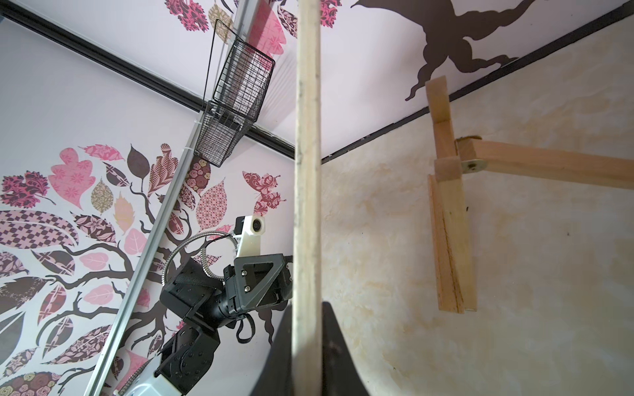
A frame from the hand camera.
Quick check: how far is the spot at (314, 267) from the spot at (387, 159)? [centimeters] Around 54.3 cm
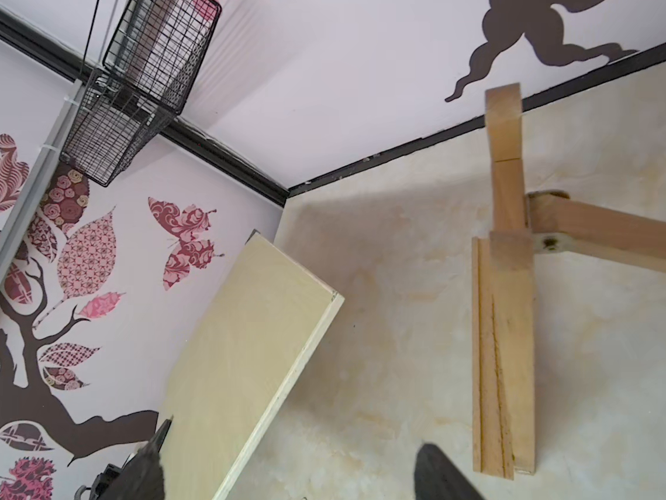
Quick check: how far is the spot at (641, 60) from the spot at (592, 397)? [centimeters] Around 32.0 cm
